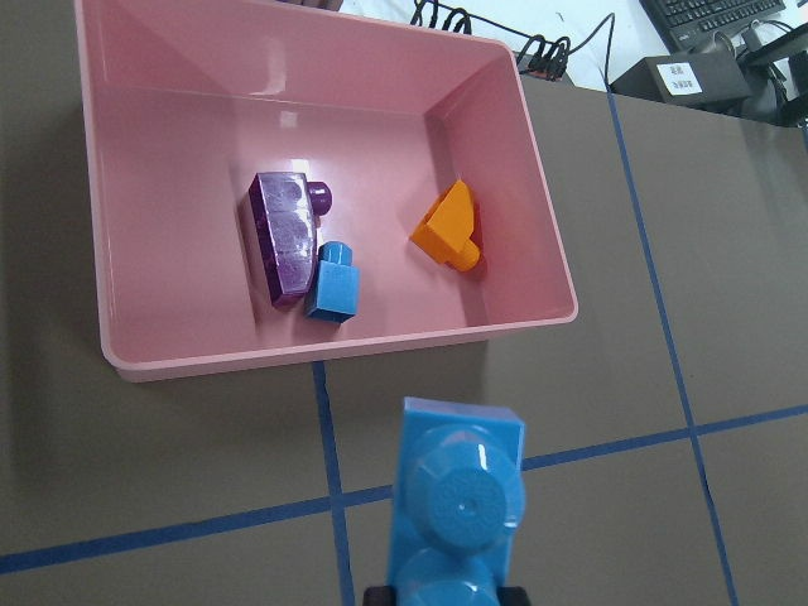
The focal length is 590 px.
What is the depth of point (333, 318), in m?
0.455
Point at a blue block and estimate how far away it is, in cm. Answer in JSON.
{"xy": [458, 491], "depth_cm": 14.0}
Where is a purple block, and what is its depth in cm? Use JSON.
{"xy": [287, 202], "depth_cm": 43.5}
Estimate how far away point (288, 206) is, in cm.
43.5
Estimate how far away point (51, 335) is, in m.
0.372
